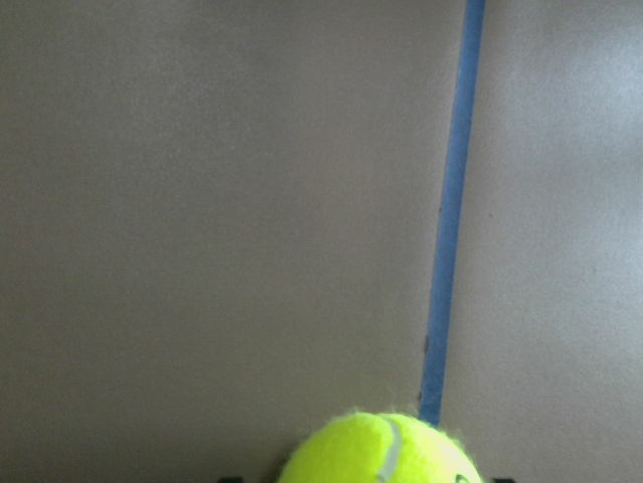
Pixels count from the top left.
What's the distance to pixel (568,184) from the camera position?
A. 14.3cm B. 22.5cm
B.
Which is nearer in depth, pixel (108,399) or pixel (564,62)?
A. pixel (108,399) B. pixel (564,62)
A.
Between pixel (128,180) and pixel (412,225), which is further from where the shot was taken?
A. pixel (128,180) B. pixel (412,225)
B.
